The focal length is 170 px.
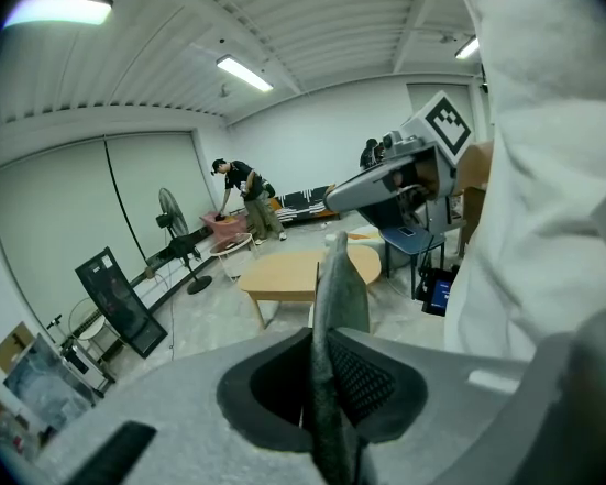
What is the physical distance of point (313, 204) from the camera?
3592mm

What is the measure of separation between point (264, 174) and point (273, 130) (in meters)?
1.041

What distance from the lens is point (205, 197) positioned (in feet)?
10.666

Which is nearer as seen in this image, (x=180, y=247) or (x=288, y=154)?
(x=180, y=247)

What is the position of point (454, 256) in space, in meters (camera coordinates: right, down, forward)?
(1.608, 0.146, 1.353)

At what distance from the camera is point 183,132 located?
2656 mm

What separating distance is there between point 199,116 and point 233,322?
155.77 inches

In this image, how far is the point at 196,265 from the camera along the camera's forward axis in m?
2.685

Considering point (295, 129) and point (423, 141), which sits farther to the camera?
point (295, 129)

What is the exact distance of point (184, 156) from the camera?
275.3cm

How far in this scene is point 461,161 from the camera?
0.411ft

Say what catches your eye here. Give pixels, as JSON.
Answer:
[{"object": "dust bag", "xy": [339, 298]}]

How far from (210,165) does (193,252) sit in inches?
73.01

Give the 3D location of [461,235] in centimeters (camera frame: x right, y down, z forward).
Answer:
(158.9, -7.7, 125.3)

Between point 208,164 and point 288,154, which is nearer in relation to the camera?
point 208,164

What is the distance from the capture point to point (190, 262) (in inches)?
102.30

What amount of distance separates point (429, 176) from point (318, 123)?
3.820 meters

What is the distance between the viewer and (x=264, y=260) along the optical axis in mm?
1409
